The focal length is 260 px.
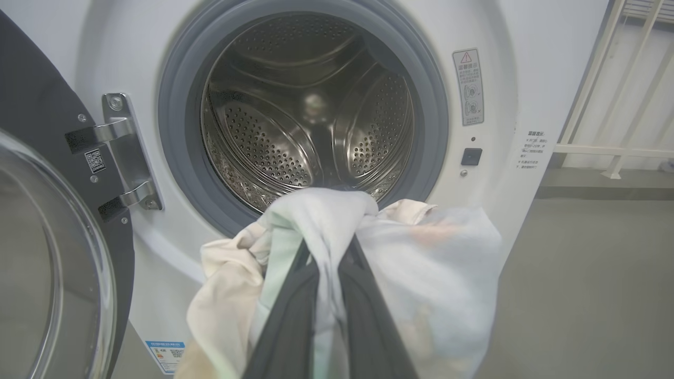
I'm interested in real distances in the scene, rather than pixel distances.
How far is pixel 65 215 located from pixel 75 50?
0.149m

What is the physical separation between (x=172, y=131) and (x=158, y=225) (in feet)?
0.429

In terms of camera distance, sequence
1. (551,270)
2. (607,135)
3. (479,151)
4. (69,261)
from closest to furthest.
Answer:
(69,261) < (479,151) < (551,270) < (607,135)

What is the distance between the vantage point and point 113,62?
235mm

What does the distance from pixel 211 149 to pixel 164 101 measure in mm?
93

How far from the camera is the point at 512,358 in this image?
51.5cm

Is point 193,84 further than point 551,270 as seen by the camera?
No

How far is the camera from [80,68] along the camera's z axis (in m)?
0.226

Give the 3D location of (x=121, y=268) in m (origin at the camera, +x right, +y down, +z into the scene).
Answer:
(-0.224, 0.088, 0.256)

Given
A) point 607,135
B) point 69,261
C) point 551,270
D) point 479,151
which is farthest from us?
point 607,135

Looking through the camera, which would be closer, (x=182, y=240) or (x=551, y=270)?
(x=182, y=240)

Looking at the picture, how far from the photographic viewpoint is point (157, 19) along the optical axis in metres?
0.222

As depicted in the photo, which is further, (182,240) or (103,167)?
(182,240)

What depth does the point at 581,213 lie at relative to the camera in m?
1.073

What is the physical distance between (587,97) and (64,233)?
173.1 centimetres

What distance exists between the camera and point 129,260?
0.884 feet

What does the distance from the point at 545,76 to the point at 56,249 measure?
1.541 feet

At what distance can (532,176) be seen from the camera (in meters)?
0.305

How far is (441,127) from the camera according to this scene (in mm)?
287

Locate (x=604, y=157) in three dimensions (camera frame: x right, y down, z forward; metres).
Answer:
(1.440, -0.147, 1.319)

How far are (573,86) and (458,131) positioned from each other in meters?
0.122

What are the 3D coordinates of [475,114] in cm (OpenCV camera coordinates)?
(15.4, -7.8, 28.4)

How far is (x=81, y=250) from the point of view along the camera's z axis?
0.687ft
